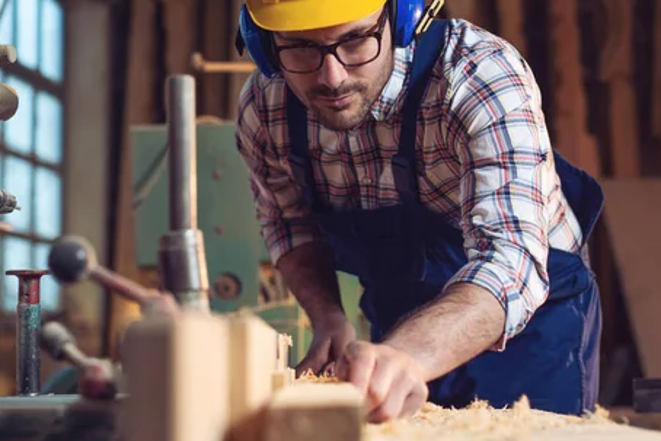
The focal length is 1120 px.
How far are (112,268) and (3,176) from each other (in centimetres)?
81

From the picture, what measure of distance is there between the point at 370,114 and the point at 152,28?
4.05 meters

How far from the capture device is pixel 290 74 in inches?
84.3

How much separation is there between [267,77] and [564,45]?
3650mm

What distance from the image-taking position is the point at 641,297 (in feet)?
17.7

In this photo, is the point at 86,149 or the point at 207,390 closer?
the point at 207,390

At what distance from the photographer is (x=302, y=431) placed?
3.07ft

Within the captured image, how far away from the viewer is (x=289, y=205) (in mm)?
2536

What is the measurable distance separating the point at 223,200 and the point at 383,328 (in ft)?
2.93

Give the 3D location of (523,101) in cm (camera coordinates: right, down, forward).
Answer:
(35, -22, 203)

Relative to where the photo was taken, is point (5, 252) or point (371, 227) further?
point (5, 252)

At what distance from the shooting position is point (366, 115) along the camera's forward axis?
2201 millimetres

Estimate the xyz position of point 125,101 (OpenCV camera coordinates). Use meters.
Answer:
(-1.09, -0.63, 5.97)

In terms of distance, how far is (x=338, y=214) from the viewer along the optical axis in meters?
2.47

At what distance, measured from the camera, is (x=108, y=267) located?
614cm

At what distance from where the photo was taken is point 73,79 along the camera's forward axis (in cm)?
628

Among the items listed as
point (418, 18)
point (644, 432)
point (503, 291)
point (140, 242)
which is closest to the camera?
point (644, 432)

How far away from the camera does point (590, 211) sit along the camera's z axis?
8.25ft

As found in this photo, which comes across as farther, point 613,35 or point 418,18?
point 613,35

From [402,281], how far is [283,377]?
1255 mm

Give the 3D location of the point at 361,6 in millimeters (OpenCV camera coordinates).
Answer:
(57, -391, 2042)

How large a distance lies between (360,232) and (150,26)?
388cm

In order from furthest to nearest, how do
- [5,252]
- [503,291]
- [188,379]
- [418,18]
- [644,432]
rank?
[5,252] > [418,18] > [503,291] > [644,432] > [188,379]
